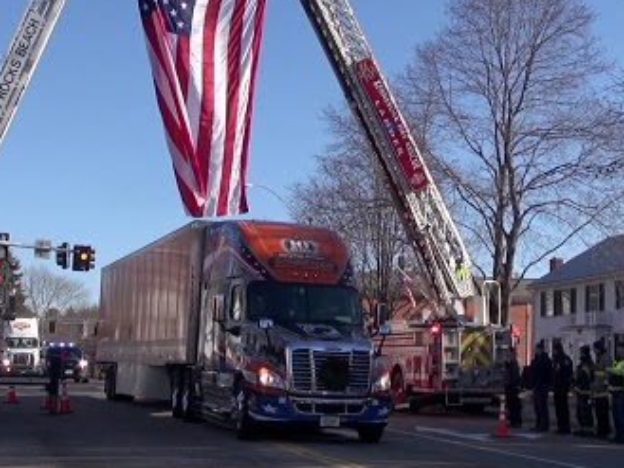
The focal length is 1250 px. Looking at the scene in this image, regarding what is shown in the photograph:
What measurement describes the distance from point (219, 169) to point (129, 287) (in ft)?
17.4

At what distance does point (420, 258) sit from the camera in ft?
102

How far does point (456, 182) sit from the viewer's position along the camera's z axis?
1549 inches

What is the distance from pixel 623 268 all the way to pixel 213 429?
31.8m

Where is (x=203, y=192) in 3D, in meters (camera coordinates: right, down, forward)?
(-2.45, -0.95, 28.75)

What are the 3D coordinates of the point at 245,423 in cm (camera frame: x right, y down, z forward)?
(-109, 314, 2095)

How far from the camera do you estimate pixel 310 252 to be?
22.0 m

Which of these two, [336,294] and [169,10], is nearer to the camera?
[336,294]

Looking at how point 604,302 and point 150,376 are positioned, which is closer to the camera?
point 150,376

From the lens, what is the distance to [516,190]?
39.3m

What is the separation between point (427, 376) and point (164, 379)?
21.0ft

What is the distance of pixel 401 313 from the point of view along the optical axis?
34.8 m

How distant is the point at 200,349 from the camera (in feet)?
80.6

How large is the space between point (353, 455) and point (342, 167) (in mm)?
26219

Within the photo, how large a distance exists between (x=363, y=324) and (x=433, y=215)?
29.9ft

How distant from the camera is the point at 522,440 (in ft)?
73.8

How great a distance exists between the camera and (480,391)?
30.2m

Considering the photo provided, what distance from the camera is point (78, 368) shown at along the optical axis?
208ft

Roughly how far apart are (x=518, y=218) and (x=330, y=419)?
20383 mm

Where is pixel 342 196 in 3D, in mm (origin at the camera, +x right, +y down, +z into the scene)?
(1099, -1372, 45270)

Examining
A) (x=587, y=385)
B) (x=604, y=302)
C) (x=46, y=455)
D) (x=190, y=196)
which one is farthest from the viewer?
(x=604, y=302)

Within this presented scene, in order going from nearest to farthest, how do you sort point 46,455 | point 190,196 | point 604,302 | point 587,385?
point 46,455 < point 587,385 < point 190,196 < point 604,302

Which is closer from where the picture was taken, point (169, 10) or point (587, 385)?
point (587, 385)
